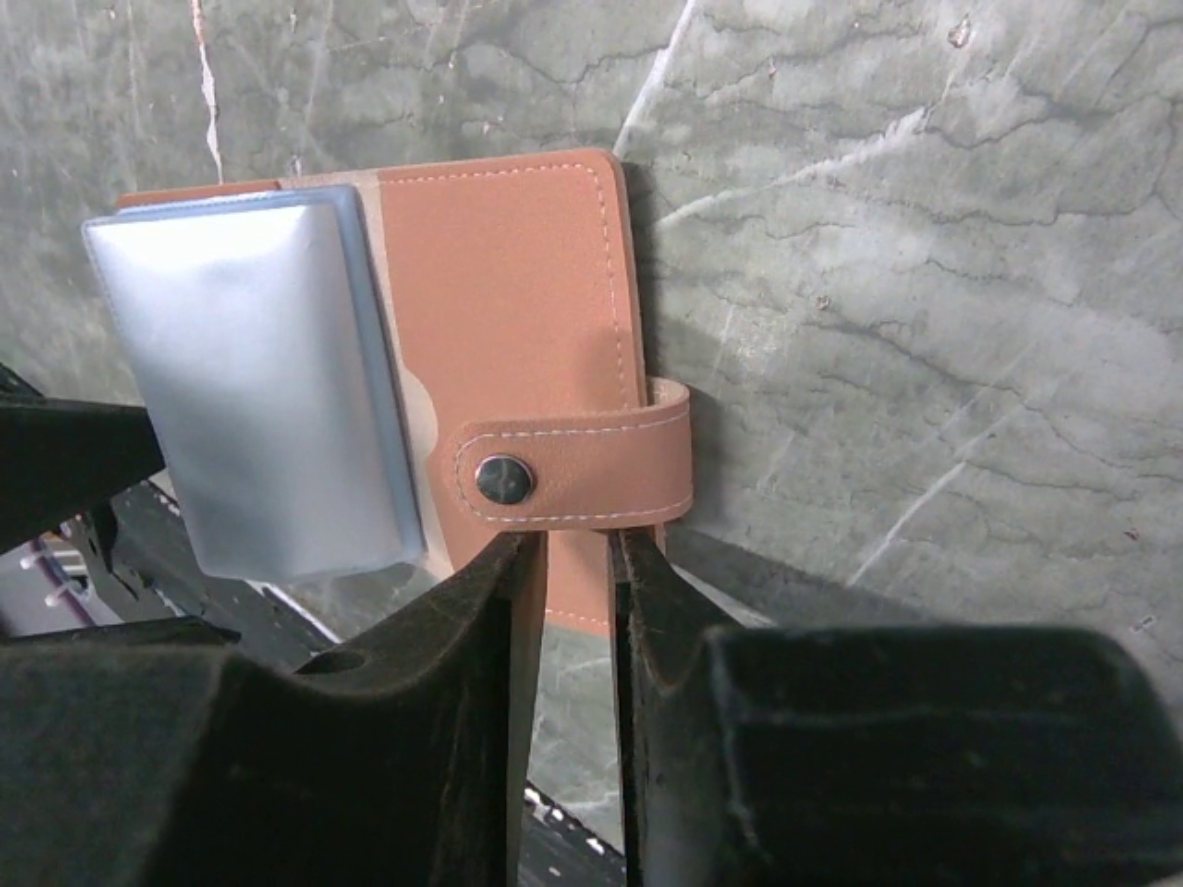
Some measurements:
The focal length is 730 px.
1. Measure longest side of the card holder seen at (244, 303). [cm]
10 cm
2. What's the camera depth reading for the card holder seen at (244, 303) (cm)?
17 cm
